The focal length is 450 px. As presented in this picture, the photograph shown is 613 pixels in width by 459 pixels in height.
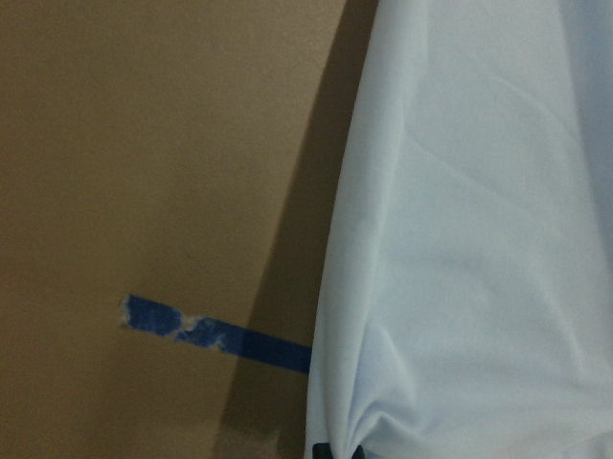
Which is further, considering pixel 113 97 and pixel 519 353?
pixel 519 353

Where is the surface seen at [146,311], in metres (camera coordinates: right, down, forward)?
(-0.053, 0.026, 0.147)

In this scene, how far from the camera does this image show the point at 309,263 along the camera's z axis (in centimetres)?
17.7

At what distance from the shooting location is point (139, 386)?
0.480 ft

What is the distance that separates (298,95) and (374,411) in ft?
0.42

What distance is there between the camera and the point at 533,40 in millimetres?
239

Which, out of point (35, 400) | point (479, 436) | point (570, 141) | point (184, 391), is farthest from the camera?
point (570, 141)

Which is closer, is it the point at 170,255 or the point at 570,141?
the point at 170,255

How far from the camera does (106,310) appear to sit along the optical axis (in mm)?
141

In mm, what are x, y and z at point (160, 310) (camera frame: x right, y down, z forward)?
(-49, 26, 149)

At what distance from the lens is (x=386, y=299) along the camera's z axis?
19.3 centimetres

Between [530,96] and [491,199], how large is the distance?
0.209 feet

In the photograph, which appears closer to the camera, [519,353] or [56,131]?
[56,131]

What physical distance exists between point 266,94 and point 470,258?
0.416 feet

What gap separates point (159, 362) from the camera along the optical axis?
149 mm

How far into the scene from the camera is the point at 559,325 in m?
0.26

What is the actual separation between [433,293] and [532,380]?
0.289 feet

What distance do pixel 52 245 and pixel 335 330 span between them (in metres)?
0.10

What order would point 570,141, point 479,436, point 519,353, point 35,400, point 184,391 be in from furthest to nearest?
point 570,141, point 519,353, point 479,436, point 184,391, point 35,400

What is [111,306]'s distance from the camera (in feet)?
0.47

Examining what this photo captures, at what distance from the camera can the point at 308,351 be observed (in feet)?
0.58

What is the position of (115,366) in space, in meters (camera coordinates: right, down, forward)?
(-0.061, 0.043, 0.143)

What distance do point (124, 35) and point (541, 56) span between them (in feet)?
0.70
